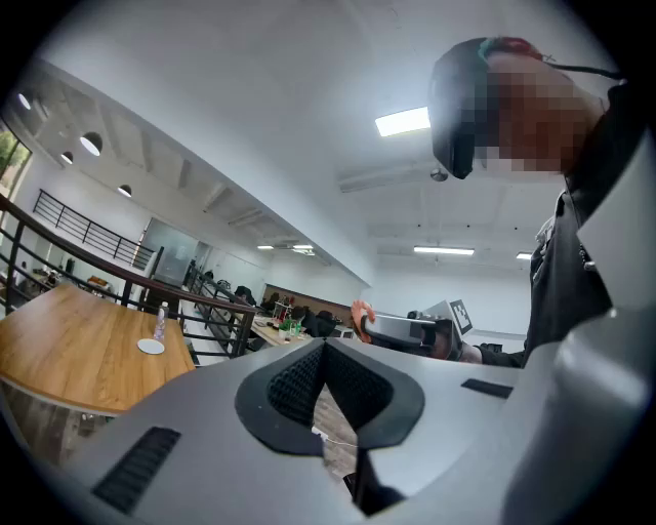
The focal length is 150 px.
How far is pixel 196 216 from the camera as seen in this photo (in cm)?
469.7

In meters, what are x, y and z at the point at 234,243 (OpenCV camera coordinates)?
(-3.796, -0.810, 5.876)

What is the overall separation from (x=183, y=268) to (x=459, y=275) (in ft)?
30.360

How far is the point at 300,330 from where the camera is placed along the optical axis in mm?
1941

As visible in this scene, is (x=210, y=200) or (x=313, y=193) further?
(x=210, y=200)

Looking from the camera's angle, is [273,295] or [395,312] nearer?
[395,312]

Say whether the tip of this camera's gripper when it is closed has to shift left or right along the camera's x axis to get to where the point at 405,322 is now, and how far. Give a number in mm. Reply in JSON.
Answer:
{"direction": "right", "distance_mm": 96}

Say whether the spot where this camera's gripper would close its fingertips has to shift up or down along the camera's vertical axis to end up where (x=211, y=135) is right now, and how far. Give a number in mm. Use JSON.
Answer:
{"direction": "up", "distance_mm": 1160}

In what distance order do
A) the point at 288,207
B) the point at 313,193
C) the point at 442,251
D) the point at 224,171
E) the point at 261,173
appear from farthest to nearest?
the point at 442,251 > the point at 313,193 > the point at 288,207 > the point at 261,173 > the point at 224,171

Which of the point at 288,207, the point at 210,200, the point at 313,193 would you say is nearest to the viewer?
the point at 288,207

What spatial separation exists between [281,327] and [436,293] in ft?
10.998

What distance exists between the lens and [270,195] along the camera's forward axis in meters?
1.475

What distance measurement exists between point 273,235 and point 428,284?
5.265 metres

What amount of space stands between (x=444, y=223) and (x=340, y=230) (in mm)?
1957

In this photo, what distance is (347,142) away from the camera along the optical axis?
1.765 metres

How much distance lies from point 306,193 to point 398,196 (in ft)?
5.021

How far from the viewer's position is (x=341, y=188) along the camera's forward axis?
2474 mm

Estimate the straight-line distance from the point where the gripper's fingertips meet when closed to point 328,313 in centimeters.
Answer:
257.2

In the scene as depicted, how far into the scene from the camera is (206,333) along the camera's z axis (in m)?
2.046

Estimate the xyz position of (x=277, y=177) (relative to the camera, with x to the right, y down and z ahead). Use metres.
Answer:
(-0.529, -0.931, 1.531)

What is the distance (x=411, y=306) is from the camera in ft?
10.716

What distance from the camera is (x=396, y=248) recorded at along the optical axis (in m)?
3.685

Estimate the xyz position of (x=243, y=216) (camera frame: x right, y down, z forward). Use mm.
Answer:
(-2739, -1539, 4707)

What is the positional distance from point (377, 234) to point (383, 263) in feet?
3.034

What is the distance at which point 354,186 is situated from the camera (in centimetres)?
236.8

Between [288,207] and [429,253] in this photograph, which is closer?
[288,207]

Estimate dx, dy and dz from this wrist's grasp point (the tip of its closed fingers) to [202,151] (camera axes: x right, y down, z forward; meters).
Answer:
(-1.020, -0.973, 0.795)
